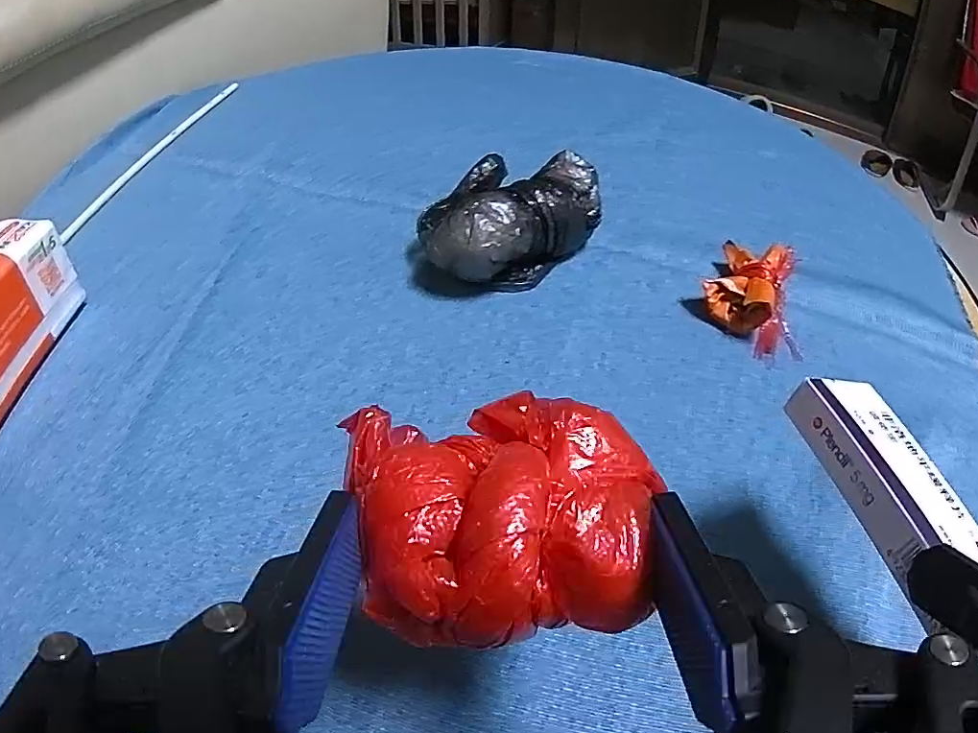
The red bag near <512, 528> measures 57 millimetres across.
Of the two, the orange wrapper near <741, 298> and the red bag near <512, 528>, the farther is the orange wrapper.
